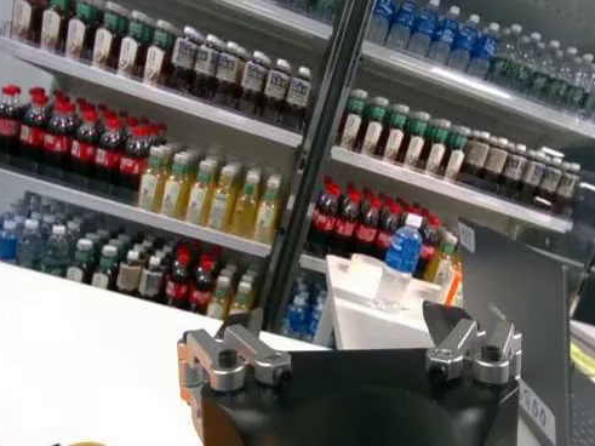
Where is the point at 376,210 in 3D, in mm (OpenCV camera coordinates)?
(256, -41, 1283)

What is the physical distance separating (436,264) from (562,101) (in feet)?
2.245

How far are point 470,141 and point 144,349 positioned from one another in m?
1.153

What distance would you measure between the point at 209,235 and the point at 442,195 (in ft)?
2.841

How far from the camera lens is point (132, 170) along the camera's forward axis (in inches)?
49.08

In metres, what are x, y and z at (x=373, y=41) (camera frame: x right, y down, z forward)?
(0.234, -0.551, 1.208)

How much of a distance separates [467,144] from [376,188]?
36.5 centimetres

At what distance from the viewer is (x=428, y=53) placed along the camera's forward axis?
1.228 m

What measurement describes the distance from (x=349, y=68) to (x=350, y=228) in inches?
18.86

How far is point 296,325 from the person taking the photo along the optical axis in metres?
1.323

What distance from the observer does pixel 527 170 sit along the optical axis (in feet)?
4.131

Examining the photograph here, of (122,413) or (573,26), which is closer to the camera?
(122,413)

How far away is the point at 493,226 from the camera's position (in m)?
1.559

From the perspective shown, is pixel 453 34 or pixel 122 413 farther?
pixel 453 34

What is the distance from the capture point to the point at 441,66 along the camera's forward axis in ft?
3.971

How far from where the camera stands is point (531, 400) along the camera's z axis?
48.5 cm

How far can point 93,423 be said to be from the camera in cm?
34.1

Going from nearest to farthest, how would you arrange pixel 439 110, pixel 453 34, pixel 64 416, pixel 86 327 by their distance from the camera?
pixel 64 416 → pixel 86 327 → pixel 453 34 → pixel 439 110

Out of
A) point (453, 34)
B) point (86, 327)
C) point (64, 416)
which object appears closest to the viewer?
point (64, 416)

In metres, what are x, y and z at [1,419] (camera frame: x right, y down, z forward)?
(-0.223, 0.149, 0.325)

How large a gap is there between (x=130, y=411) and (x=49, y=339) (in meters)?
0.133

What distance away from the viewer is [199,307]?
1.307m

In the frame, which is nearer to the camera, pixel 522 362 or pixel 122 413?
pixel 122 413
